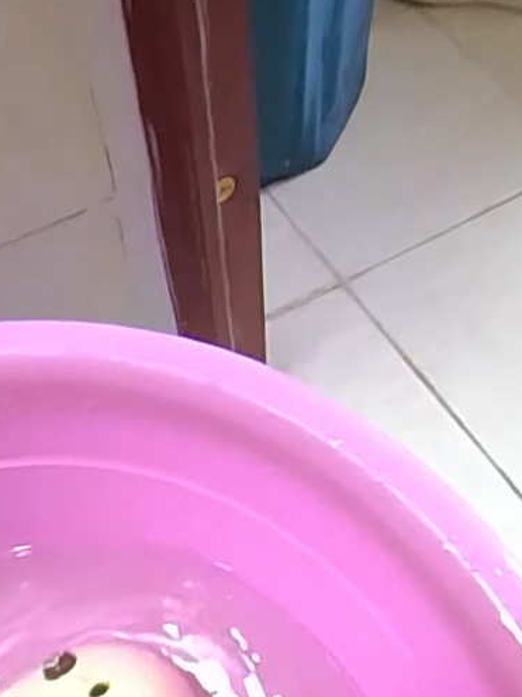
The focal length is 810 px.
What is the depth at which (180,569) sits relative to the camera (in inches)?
15.41

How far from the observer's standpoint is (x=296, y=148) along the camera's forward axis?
0.808 meters

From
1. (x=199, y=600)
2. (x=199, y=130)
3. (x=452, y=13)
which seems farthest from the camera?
(x=452, y=13)

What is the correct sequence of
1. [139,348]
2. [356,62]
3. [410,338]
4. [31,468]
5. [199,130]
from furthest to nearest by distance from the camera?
[356,62] → [410,338] → [199,130] → [31,468] → [139,348]

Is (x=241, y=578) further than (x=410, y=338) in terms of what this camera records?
No

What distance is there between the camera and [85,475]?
14.19 inches

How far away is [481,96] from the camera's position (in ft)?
3.391

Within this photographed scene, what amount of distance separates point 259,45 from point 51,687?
0.528 m

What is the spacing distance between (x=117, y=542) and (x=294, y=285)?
420mm

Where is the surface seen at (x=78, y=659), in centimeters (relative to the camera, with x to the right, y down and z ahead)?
(-7.7, 13.2, 33.4)

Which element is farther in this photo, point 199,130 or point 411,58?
point 411,58

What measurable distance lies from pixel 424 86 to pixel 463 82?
0.047 meters

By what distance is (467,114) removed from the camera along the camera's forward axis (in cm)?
104.0

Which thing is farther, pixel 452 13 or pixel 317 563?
pixel 452 13

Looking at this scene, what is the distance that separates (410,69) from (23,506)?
33.31 inches

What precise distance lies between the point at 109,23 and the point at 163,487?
266 mm

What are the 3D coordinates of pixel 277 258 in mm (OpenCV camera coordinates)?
(15, -82, 765)

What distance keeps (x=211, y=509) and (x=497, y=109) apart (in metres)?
0.819

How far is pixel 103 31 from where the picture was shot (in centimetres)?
47.0

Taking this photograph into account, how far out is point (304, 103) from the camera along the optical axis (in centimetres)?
76.1

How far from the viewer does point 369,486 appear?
285 millimetres

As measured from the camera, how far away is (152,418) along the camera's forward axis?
32.5 centimetres

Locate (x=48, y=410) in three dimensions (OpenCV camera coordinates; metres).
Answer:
(-0.088, 0.026, 0.334)
